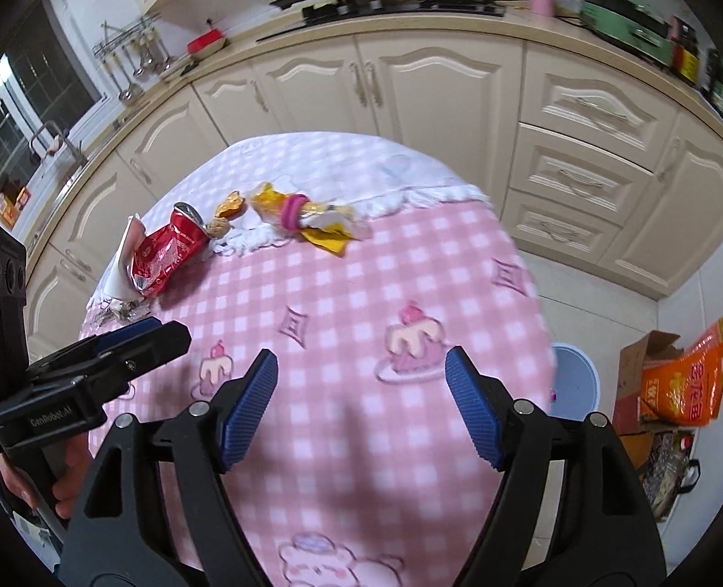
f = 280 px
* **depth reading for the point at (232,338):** 21 centimeters
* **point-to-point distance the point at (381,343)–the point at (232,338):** 12 centimeters
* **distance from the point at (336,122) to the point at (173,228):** 73 centimeters
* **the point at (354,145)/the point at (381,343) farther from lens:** The point at (354,145)
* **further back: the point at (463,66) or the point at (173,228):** The point at (463,66)
